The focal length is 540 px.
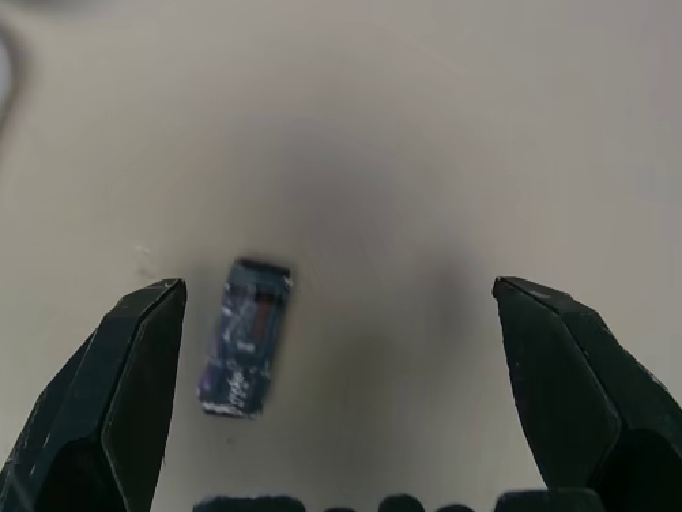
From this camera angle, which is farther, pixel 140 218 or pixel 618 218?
pixel 618 218

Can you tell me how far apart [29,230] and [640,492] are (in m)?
0.147

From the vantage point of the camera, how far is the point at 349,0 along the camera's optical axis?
0.564ft

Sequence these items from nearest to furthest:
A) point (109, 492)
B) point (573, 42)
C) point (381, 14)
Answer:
1. point (109, 492)
2. point (381, 14)
3. point (573, 42)

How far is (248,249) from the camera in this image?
6.25 inches

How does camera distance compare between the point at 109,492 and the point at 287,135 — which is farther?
the point at 287,135

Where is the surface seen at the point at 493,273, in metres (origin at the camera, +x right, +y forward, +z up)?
(0.051, 0.185, -0.006)

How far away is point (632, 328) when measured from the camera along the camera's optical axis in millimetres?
202

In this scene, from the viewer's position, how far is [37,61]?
0.142 m

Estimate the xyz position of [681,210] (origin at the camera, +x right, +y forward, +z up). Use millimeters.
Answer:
(128, 212, 17)

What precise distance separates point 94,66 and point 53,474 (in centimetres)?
11.7

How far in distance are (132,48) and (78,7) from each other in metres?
0.018

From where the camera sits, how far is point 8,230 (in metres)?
0.138

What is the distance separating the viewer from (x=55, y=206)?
0.465 ft

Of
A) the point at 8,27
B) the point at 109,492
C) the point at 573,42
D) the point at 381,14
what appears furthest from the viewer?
the point at 573,42

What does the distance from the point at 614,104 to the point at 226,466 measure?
18.4cm

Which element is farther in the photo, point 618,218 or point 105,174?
point 618,218

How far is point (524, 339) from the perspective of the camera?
0.369 feet

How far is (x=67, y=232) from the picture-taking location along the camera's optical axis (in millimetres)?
142

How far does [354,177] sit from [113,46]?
8.0 centimetres

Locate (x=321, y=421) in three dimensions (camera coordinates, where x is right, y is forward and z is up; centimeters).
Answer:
(-0.6, 16.4, -5.1)

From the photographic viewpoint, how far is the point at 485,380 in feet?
0.598

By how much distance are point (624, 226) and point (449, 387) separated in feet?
0.294
